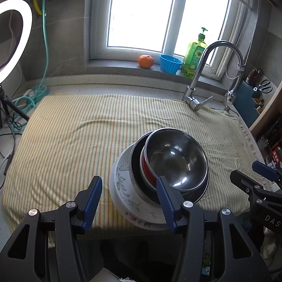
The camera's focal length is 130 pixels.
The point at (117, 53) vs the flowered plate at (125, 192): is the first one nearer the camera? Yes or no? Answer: No
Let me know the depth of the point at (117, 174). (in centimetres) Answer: 23.4 centimetres
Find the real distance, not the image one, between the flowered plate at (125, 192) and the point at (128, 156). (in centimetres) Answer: 7.4 centimetres
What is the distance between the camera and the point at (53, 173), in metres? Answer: 0.250 metres
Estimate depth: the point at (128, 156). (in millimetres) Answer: 268 millimetres
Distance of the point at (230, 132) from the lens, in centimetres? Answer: 46.1 centimetres
